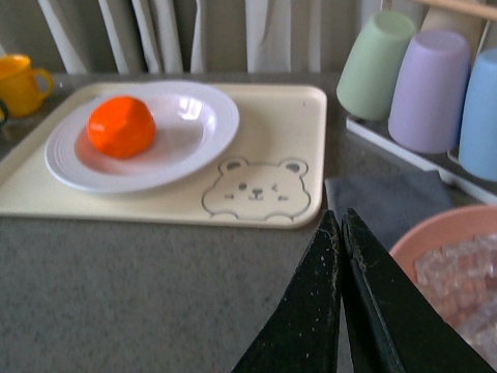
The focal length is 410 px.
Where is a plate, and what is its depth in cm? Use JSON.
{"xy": [197, 118], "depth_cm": 54.8}
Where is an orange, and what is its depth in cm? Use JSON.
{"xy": [121, 128], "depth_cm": 45.9}
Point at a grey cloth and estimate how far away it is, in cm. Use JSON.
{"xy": [392, 202], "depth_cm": 40.6}
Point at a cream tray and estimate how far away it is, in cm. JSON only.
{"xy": [275, 154], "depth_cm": 49.8}
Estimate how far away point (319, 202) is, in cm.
42.2
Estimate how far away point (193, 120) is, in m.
0.550
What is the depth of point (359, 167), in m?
0.476
